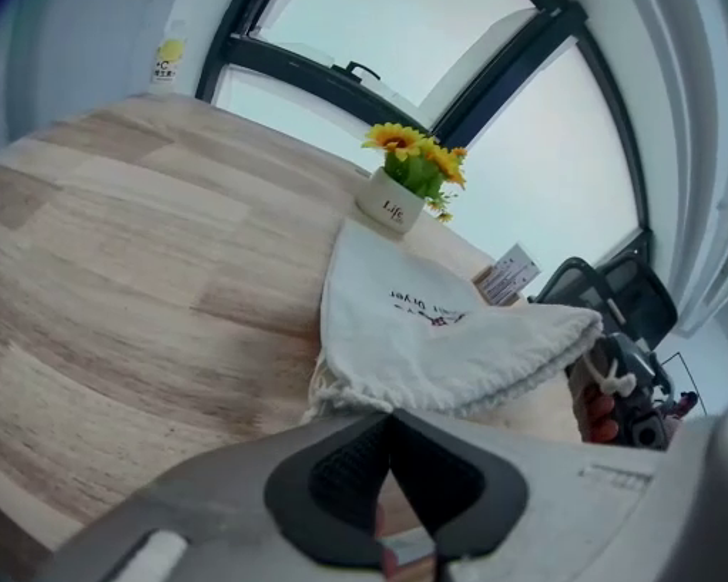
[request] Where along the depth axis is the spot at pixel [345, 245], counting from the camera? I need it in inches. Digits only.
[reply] 10.6
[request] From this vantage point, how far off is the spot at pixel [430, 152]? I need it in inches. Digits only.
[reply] 12.9
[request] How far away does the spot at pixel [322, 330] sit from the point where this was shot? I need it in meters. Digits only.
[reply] 0.177
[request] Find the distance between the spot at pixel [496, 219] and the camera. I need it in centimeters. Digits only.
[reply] 99.7
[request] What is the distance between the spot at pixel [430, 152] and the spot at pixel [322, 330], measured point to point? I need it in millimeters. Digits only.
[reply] 346
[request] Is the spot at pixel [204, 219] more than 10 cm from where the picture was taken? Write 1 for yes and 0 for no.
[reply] 1
